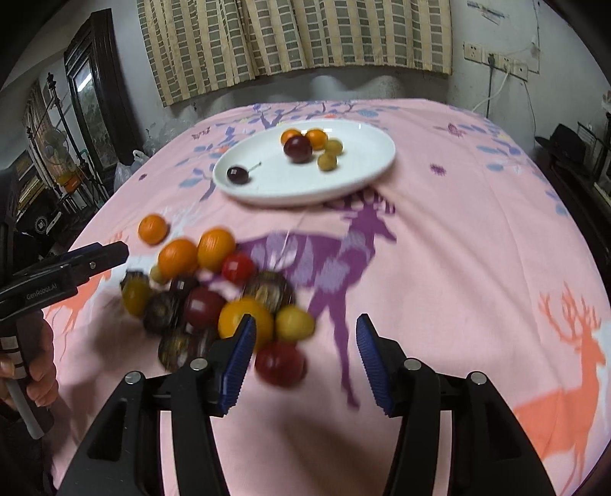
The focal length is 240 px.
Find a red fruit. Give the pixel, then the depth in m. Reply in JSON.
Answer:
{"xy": [281, 363], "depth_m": 0.132}

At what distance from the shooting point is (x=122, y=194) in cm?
40.3

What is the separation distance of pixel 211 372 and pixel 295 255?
0.145 m

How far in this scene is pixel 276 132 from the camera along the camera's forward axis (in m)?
0.378

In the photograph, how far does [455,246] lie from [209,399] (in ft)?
0.660

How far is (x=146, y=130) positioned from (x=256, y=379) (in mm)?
1794

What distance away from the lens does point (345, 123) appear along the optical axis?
1.159ft

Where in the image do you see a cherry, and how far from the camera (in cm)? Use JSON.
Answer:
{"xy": [238, 175], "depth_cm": 29.1}

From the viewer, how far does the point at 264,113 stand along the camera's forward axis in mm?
519

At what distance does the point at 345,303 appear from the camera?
0.177m

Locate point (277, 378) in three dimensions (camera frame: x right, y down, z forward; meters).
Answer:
(-0.018, 0.073, 0.131)

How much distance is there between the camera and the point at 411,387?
2.60 inches

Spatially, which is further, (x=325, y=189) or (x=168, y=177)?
(x=168, y=177)

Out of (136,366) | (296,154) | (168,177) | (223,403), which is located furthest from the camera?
(168,177)

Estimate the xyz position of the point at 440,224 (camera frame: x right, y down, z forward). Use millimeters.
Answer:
(124, -33, 191)

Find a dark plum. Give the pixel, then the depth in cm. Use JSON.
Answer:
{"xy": [297, 149], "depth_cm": 29.9}

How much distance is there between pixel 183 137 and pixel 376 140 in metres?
0.550

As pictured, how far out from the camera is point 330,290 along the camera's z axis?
0.609 ft

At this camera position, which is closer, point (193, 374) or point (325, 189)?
point (193, 374)

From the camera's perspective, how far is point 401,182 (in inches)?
10.39
